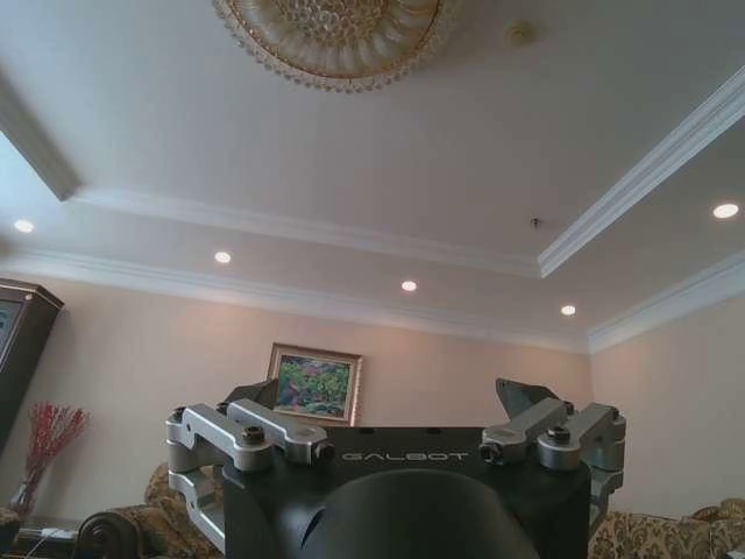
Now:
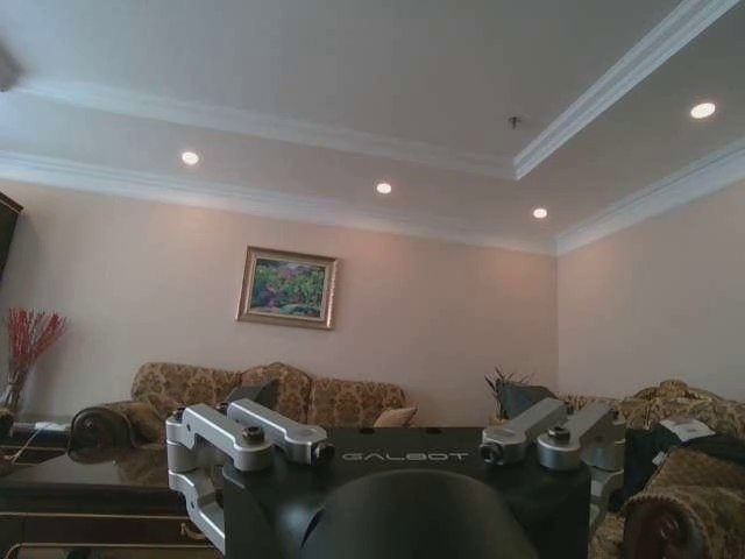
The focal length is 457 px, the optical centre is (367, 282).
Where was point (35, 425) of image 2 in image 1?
[42, 531]
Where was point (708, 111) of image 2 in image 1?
[731, 211]
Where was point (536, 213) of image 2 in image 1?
[564, 310]
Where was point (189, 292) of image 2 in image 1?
[212, 389]
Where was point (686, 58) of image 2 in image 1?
[701, 164]
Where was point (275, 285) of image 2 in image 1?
[298, 383]
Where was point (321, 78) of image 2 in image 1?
[348, 186]
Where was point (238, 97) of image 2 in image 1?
[270, 203]
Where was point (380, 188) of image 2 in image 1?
[404, 285]
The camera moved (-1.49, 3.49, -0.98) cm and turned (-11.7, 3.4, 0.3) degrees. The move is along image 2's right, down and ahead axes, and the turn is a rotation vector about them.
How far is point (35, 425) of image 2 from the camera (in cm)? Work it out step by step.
Same point in image 1: (42, 531)
Lens distortion: small
Without the rotation = (42, 531) rotated by (11.7, -3.4, -0.3) degrees = (31, 430)
Disparity in y = 430 - 425 = 5 px, too small to triangulate
Depth by eye: about 257.4 cm
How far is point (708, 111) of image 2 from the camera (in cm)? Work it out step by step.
Same point in image 1: (731, 211)
Lens distortion: small
Without the rotation = (731, 211) rotated by (11.7, -3.4, -0.3) degrees = (706, 115)
Disparity in y = 115 - 111 = 4 px, too small to triangulate
Depth by eye: about 242.3 cm
